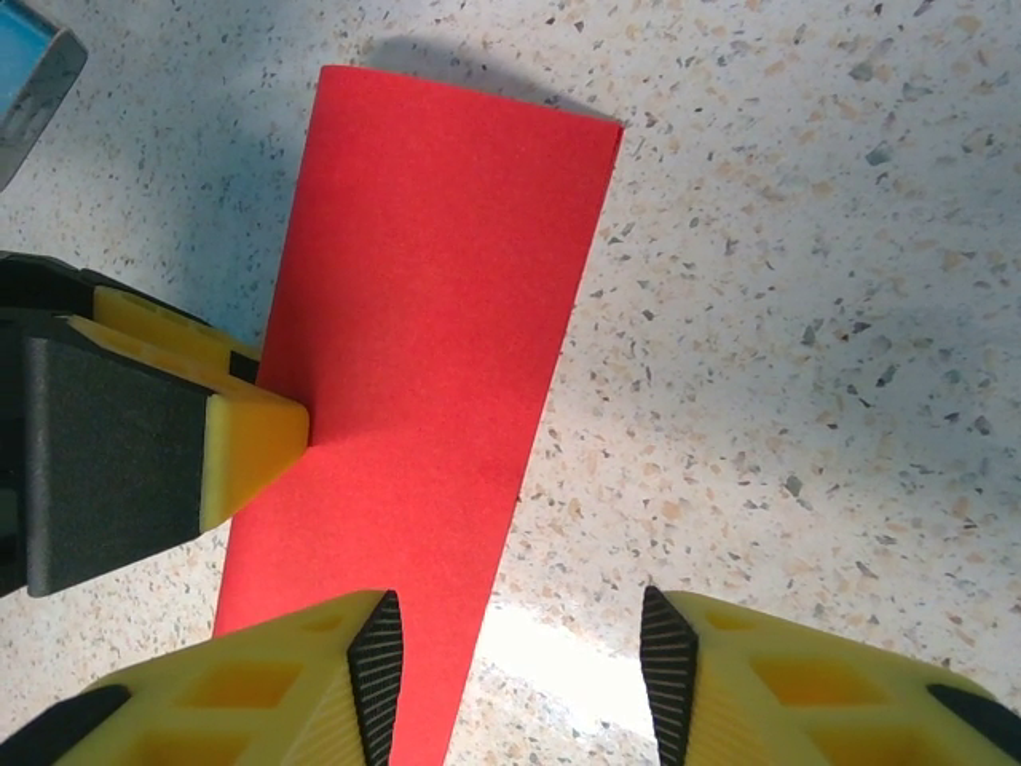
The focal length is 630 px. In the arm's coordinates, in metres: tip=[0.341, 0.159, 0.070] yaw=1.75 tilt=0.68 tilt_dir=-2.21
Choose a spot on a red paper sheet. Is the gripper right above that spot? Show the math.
Red paper sheet: at (449, 203)
Where the gripper would land: (647, 538)
Gap right in the picture: about -0.049 m
Gap up in the picture: about 0.085 m
Picture right, in the arm's axes = (cos(yaw), sin(yaw)) = (cos(1.75), sin(1.75)) = (-0.178, 0.984)
Picture up, in the arm's axes = (-sin(yaw), cos(yaw)) = (-0.984, -0.178)
Move = gap right * picture right + gap up * picture up = -0.049 * (-0.178, 0.984) + 0.085 * (-0.984, -0.178) = (-0.075, -0.063) m
Goal = tip + move = (0.341, 0.159) + (-0.075, -0.063) = (0.266, 0.096) m
Distance to move = sqrt((-0.075)^2 + (-0.063)^2) = 0.098 m
Lined up (within 0.02 m)? 0.098 >= 0.02, so no
